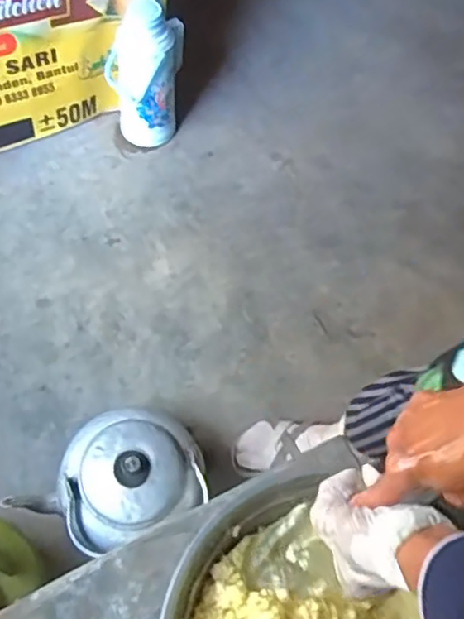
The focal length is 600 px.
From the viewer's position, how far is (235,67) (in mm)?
1580

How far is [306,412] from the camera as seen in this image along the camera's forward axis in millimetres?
1192

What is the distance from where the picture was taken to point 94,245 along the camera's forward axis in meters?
1.289

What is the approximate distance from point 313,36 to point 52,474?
135.1 cm

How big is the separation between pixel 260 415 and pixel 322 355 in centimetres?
17.9

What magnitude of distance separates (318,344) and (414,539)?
0.804m

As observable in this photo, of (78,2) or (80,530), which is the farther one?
(78,2)

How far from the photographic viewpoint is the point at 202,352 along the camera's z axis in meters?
1.208

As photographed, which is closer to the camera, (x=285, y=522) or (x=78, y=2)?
(x=285, y=522)

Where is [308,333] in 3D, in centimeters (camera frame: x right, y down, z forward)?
(14.9, 4.2, 125.0)

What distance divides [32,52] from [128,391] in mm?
745

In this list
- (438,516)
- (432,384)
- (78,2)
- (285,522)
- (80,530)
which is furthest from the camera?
(78,2)

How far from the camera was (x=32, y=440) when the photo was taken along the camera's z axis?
43.11 inches

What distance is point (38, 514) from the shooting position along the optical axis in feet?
3.197

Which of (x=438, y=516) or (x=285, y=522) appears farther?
(x=285, y=522)

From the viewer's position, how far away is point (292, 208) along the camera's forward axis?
1.358 m

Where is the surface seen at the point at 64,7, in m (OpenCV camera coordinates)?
(-0.348, -0.630, 1.158)

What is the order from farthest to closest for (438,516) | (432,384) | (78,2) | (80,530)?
(78,2)
(80,530)
(432,384)
(438,516)

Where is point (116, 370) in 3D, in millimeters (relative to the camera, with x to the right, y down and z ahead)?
(-231, 113, 1181)

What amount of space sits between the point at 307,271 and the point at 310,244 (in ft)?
0.247

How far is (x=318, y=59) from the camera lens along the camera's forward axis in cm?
163.8

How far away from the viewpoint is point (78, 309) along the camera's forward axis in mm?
1217

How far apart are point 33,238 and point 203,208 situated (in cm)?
39.1
